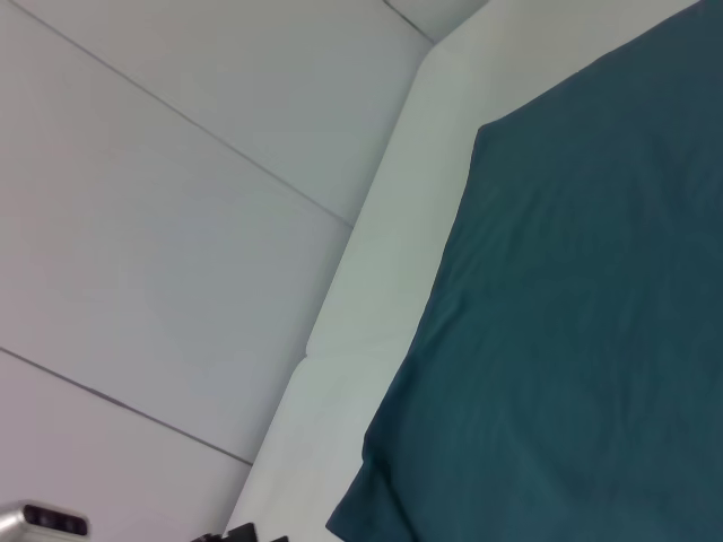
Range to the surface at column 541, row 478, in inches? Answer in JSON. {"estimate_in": 18.0}
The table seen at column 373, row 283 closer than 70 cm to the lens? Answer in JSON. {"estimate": false}
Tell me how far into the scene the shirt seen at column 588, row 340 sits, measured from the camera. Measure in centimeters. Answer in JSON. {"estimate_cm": 48.9}
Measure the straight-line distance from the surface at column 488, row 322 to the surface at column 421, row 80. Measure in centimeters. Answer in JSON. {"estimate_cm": 62.7}
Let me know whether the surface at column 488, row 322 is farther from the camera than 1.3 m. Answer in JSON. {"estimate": false}
